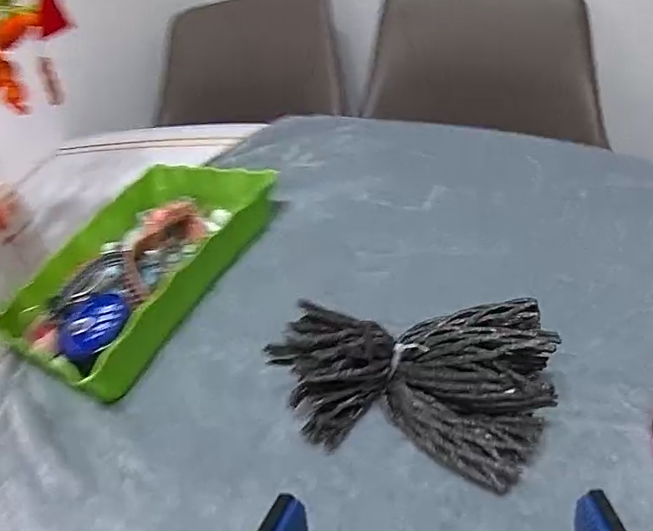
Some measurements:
- Is the separation between the surface at x=305, y=377 and the camera under 0.1 m?
A. Yes
B. No
- B
- Quick one: depth of the surface at x=35, y=289?
A. 0.196 m
B. 0.092 m
C. 0.418 m
D. 0.043 m
- C
- From where the camera is, is the surface at x=521, y=221 the more distant one compared to the surface at x=640, y=99?
A. Yes
B. No
- B
